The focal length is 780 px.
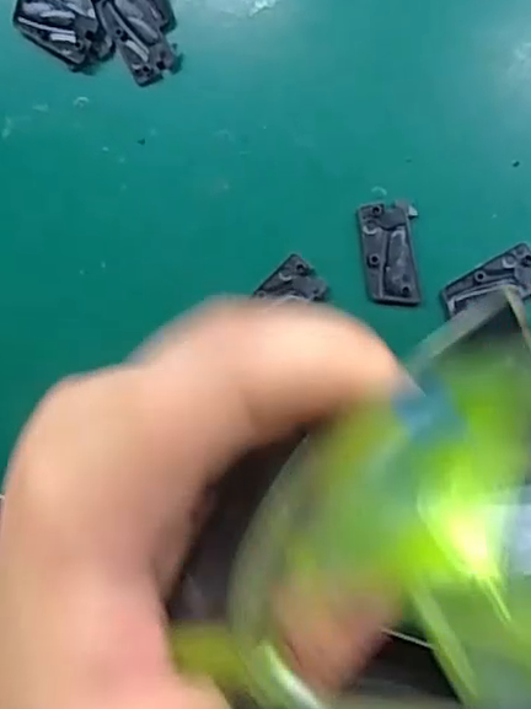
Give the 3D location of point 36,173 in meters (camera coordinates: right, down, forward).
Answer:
(-0.082, -0.065, 0.278)

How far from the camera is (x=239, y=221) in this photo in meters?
0.265

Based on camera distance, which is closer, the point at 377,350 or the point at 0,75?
the point at 377,350

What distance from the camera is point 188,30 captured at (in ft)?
0.876

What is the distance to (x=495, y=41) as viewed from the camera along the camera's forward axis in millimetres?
248

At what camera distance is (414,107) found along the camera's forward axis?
0.833 ft

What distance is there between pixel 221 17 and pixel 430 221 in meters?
0.103

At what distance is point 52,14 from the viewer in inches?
10.61

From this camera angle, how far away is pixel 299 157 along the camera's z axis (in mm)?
262

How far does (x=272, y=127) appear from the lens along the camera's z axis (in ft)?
0.865

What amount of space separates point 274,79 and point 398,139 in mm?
48

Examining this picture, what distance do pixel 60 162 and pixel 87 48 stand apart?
4.1 cm

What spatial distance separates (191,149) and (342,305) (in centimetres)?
7.6

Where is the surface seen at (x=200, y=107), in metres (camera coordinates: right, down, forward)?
(-0.023, -0.086, 0.268)

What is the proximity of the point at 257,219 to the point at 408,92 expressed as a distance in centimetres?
6.6

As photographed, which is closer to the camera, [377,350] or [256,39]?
[377,350]

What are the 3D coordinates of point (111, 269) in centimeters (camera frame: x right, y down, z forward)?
(-5.4, -3.0, 27.5)

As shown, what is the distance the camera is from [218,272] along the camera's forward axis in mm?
266

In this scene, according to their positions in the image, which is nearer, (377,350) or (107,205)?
(377,350)

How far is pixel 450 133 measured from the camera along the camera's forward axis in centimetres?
25.2

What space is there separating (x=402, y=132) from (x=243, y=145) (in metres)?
0.054
